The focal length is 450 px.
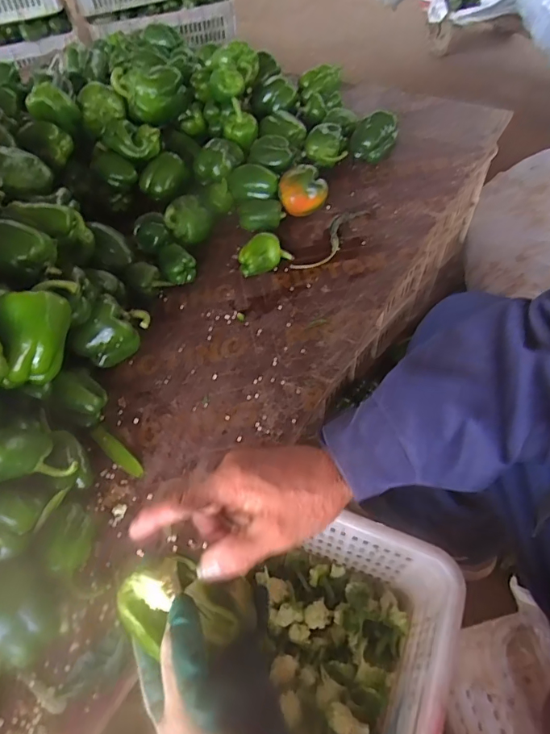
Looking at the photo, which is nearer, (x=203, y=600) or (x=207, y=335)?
(x=203, y=600)

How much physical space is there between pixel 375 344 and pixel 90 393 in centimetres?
58.7

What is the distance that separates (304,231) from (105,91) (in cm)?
43.8

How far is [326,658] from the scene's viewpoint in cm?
66.2

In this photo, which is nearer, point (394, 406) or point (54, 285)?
point (394, 406)

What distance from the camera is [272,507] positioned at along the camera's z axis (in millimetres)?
312

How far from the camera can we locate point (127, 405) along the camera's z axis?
56.3cm

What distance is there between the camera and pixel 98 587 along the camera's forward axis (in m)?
0.443

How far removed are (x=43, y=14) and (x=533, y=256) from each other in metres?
1.810

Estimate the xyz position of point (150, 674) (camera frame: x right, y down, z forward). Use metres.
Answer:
(-0.084, 0.209, 0.308)

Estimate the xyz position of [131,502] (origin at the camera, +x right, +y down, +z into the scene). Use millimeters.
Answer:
(-155, 146, 491)

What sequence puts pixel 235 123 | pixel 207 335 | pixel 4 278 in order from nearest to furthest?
pixel 4 278, pixel 207 335, pixel 235 123

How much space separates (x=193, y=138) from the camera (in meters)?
0.869

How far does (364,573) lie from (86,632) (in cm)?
43.6

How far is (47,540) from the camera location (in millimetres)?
427

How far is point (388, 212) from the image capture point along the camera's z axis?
28.85 inches

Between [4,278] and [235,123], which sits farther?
[235,123]

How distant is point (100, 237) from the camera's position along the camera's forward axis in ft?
2.122

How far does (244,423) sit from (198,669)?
0.929 ft

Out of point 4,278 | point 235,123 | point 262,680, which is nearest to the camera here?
point 262,680

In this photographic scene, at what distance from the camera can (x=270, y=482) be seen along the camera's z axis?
31.7 cm

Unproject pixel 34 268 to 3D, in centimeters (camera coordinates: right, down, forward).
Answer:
(-27.1, -11.0, 51.2)

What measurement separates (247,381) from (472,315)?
0.280 m
